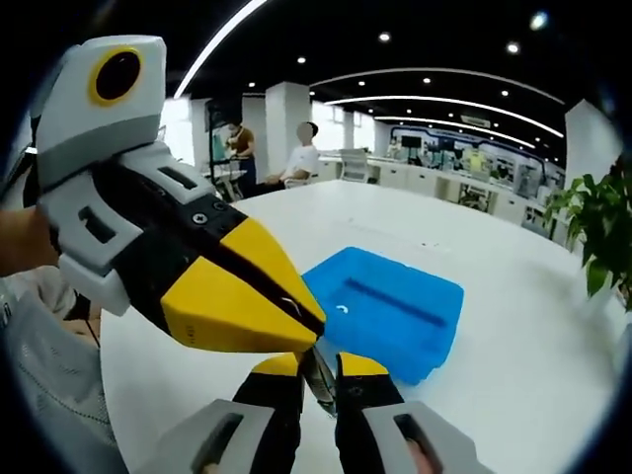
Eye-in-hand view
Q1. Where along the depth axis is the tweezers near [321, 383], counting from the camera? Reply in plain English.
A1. The range from the camera to the tweezers near [321, 383] is 3.3 inches.

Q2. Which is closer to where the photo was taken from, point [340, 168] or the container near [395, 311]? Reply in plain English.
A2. Of point [340, 168] and the container near [395, 311], the camera is closer to the container near [395, 311].

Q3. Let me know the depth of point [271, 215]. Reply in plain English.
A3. From the lens, point [271, 215] is about 23.3 inches away.

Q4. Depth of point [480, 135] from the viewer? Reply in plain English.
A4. The image puts point [480, 135] at a depth of 130.9 inches.

